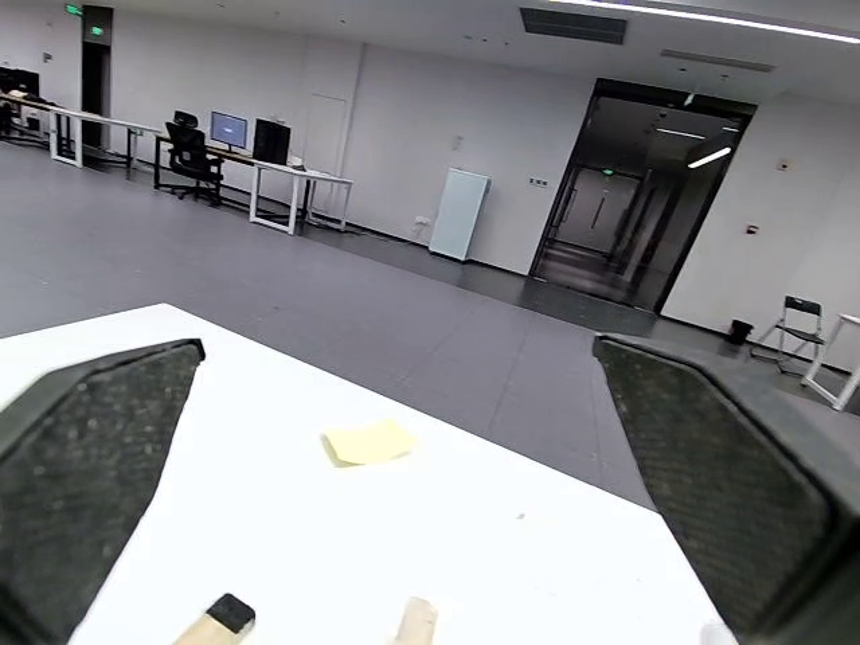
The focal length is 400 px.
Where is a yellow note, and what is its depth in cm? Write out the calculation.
Position in the image: (370, 441)
Edges: (326, 451), (415, 436)
Size in the image = √((415 - 326)² + (451 - 436)²) = 90 px
Actual size ≈ 9.8 cm
Depth = focal length × actual size / size in the image = 400 × 9.8 / 90 = 43.6 cm
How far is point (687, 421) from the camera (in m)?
0.07
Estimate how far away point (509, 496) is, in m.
0.40
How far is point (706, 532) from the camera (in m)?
0.06
